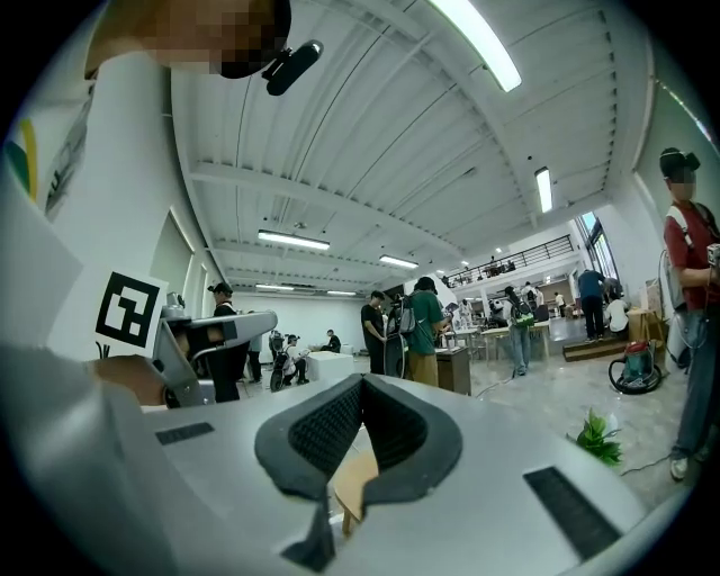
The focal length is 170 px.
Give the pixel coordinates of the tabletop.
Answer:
(353, 478)

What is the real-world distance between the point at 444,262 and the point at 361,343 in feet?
13.421

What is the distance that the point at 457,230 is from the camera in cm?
317.8

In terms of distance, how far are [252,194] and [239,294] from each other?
4.127 meters

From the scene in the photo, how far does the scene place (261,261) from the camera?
3988 mm

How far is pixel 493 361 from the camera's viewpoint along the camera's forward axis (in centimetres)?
314.6

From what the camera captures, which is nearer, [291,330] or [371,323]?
[371,323]

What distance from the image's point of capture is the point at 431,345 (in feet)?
4.725

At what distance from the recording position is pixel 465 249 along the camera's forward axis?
4058mm

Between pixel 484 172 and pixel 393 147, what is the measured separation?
1.324 metres

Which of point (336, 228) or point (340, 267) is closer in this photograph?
point (336, 228)

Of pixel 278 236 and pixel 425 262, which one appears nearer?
pixel 278 236

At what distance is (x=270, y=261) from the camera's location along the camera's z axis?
13.211 feet

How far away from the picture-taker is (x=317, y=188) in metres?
1.975

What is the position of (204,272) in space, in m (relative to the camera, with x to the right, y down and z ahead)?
(-3.626, -0.397, 3.121)

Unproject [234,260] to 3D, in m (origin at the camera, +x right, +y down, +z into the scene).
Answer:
(-3.179, -0.746, 3.701)

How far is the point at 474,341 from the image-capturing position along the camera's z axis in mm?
3816

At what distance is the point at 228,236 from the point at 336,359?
3282 mm
